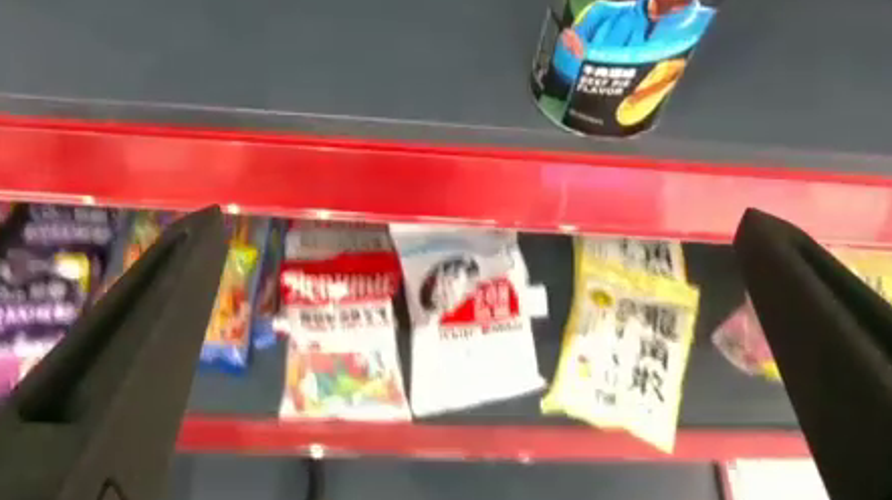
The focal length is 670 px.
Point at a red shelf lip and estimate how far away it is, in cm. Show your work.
Location: (390, 162)
Endpoints: (427, 221), (431, 148)
Apparent span = sqrt((431 - 427)**2 + (221 - 148)**2) = 73 px
True span ~ 3.6 cm
Depth = focal length * true span / apparent span = 670 * 3.6 / 73 = 33.0 cm
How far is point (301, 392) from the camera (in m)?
0.662
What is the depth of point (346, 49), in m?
0.337
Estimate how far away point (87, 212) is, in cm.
74.4
